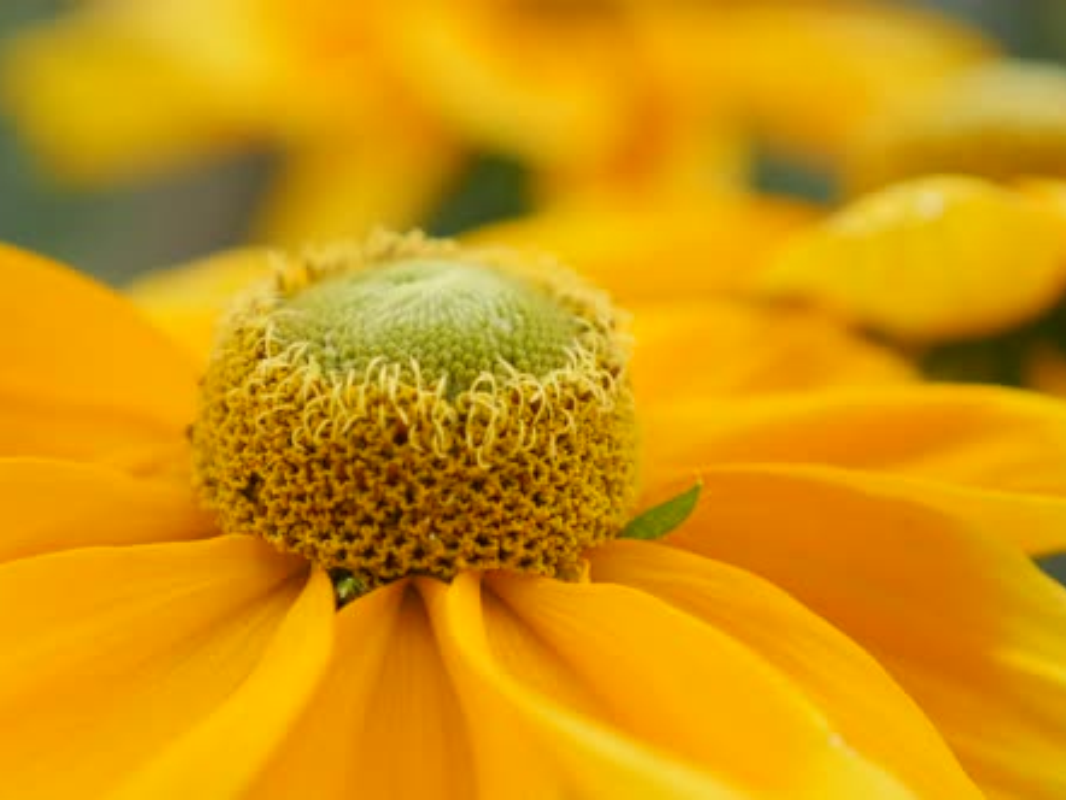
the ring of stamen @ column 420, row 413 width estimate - 20 mm
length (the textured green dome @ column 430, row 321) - 14 mm
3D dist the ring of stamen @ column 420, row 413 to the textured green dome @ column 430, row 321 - 5 mm
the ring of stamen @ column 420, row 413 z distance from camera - 137 mm
